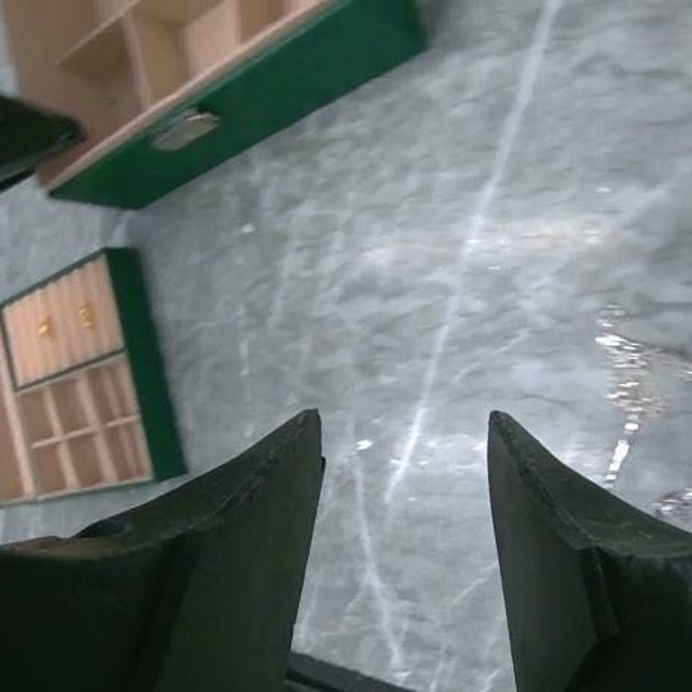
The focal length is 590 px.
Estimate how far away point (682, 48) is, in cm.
22.2
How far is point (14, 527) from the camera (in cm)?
50.8
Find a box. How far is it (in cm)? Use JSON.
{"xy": [63, 357], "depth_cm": 41.0}
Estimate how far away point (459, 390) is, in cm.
28.2
